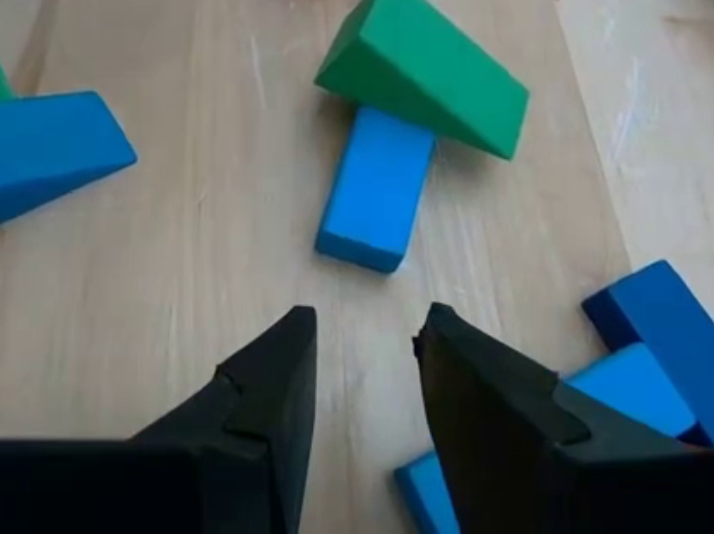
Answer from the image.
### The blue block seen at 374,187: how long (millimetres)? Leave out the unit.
46

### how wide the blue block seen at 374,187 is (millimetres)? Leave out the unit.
24

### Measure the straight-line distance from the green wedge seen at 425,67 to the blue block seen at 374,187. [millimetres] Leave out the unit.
37

